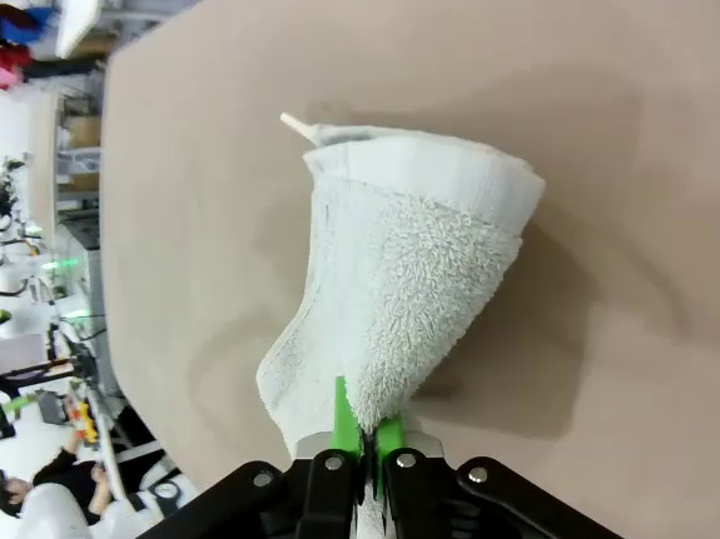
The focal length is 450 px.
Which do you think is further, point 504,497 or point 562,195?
point 562,195

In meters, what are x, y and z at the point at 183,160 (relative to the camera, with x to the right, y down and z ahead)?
(-0.178, -0.111, 0.428)

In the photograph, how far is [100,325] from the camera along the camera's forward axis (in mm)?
1543

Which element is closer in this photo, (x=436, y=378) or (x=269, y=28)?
(x=436, y=378)

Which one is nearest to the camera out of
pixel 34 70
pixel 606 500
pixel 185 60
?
pixel 606 500

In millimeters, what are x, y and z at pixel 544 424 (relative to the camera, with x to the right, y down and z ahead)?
(89, 74, 199)

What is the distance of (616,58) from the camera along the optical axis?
15.1 centimetres

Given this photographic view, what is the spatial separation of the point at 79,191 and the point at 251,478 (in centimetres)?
385.8

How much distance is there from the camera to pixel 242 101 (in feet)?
1.119

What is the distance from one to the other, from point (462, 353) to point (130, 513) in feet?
2.379

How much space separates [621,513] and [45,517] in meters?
0.865

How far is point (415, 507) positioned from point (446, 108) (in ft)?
0.608

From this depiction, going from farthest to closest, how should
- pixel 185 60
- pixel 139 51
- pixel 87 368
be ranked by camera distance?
pixel 87 368 > pixel 139 51 > pixel 185 60

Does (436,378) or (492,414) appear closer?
(492,414)

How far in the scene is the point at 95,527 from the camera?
621 mm

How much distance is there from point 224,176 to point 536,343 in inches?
11.24

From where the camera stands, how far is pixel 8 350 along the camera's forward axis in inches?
71.92

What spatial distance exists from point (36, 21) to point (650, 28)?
4.662 meters

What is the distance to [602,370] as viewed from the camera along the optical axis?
176 mm

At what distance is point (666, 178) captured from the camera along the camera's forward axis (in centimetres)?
14.7

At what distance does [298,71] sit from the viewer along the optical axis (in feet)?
0.946

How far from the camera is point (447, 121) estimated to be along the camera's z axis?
0.215m

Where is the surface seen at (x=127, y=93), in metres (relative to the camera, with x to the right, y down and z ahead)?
(-0.329, -0.254, 0.555)
